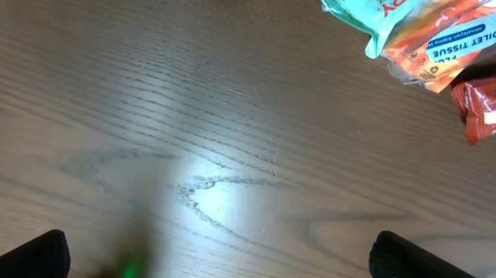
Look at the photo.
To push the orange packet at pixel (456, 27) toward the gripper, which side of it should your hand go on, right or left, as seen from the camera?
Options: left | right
right
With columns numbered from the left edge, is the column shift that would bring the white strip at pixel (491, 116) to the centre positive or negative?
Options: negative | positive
negative
